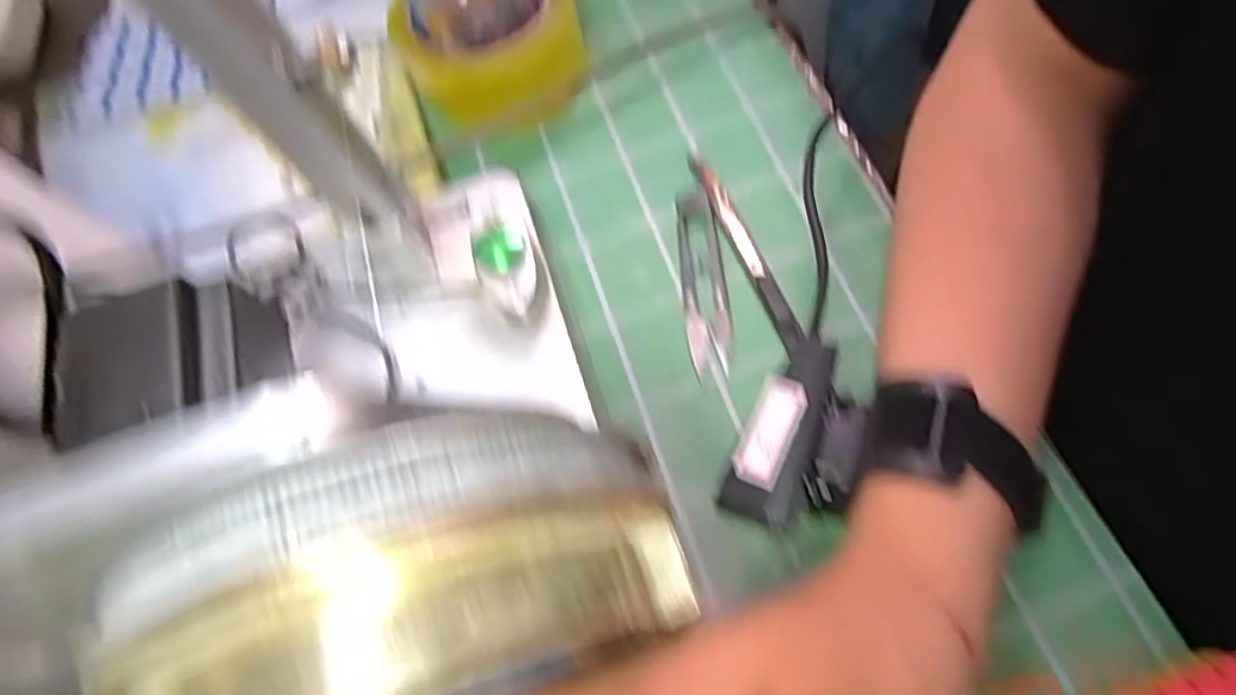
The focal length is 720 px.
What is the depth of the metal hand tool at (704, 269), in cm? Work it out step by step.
Edge pixels: (686, 190), (709, 370)
Actual size across the line of sight ≈ 9.2 cm
Apparent size = √((709 - 686)² + (370 - 190)²) = 181 px
Distance = focal length × actual size / apparent size = 720 × 9.2 / 181 = 36.6 cm
